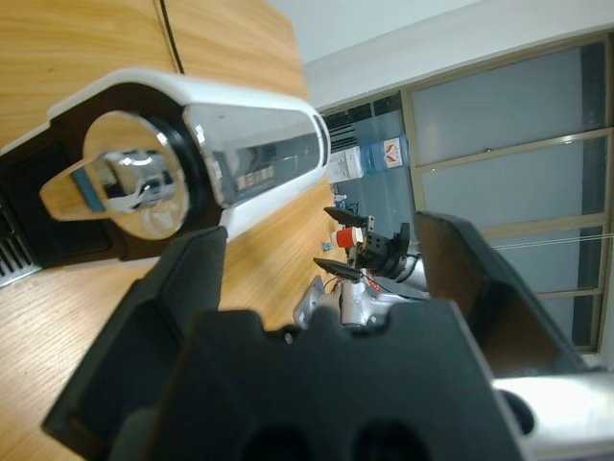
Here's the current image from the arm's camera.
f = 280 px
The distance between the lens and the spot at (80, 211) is 13.4 centimeters.
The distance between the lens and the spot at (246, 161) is 15.6 centimeters.
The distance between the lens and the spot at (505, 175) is 201.0 centimeters.
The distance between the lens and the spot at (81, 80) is 28.3 centimeters.
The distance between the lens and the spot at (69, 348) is 24.9 centimeters.
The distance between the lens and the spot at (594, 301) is 211.0 centimeters.
